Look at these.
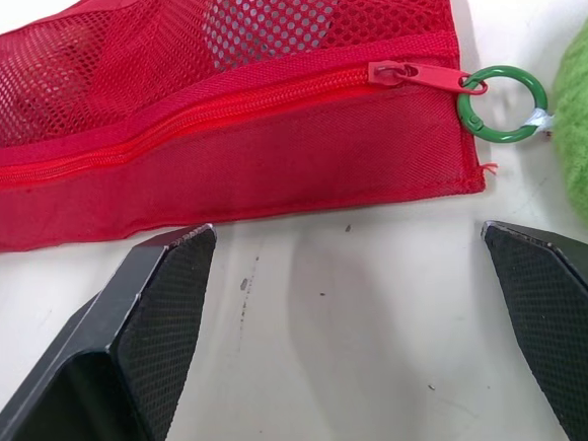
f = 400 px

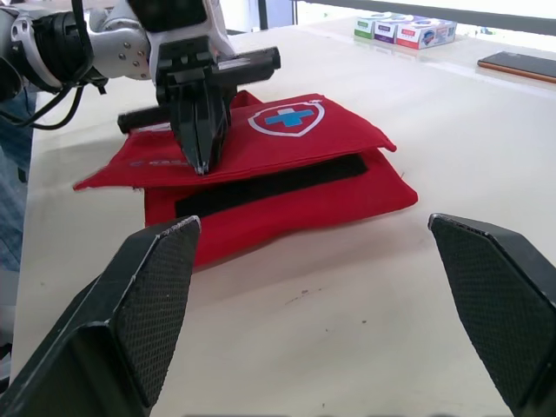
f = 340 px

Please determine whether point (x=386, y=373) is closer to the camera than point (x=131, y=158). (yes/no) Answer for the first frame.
yes

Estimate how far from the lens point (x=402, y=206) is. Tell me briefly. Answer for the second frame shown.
Close to 9 inches.

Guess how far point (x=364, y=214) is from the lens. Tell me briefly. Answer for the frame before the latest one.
Around 4 inches.

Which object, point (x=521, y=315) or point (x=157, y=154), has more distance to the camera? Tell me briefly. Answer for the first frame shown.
It's point (x=157, y=154).

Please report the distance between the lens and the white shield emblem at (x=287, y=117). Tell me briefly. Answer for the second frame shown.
Roughly 10 inches.

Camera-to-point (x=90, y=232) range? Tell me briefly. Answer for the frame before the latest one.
That's 6 inches.

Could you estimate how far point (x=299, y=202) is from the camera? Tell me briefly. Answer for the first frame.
5 inches, roughly.

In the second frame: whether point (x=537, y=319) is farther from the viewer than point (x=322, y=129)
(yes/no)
no

